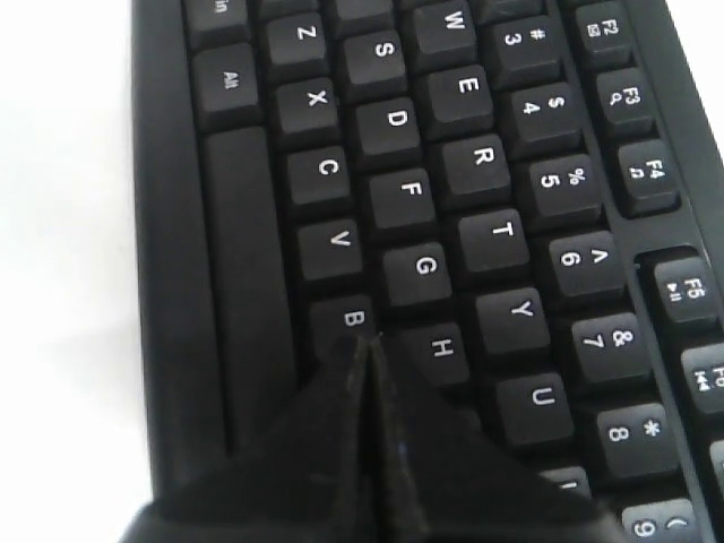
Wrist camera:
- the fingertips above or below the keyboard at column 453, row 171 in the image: Below.
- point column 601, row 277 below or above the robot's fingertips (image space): Above.
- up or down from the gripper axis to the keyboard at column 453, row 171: Up.
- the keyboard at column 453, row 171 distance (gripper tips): 5.7 centimetres.
